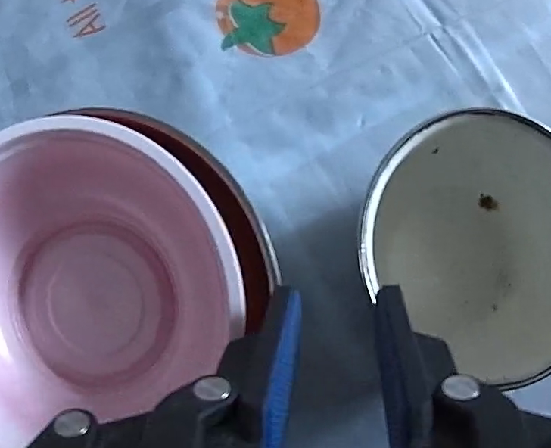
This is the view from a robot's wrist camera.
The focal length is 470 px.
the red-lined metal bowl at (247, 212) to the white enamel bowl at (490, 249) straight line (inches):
4.4
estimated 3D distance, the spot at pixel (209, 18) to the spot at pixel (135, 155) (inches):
4.5
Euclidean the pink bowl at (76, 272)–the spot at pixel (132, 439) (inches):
4.3
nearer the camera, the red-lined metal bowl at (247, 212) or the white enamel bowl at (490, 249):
red-lined metal bowl
